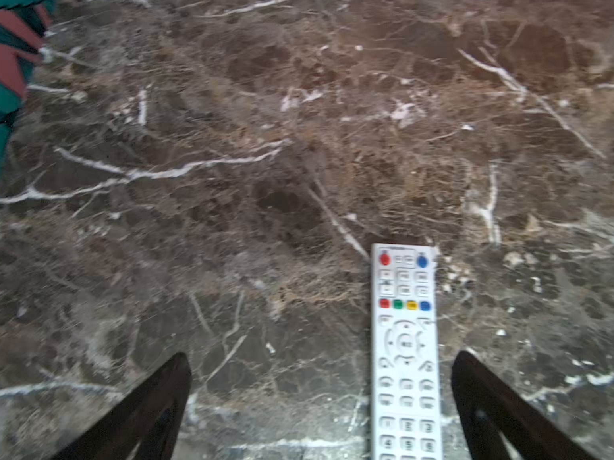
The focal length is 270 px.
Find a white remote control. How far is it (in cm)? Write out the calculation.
Pixel: (404, 318)
Opposite edges: (372, 351), (437, 351)
Apparent size = 437 − 372 = 65 px
Physical size ≈ 5.0 cm
Depth = focal length × physical size / apparent size = 270 × 5.0 / 65 = 20.8 cm
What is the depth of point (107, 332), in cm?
23.0
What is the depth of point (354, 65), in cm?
28.2
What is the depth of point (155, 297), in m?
0.23
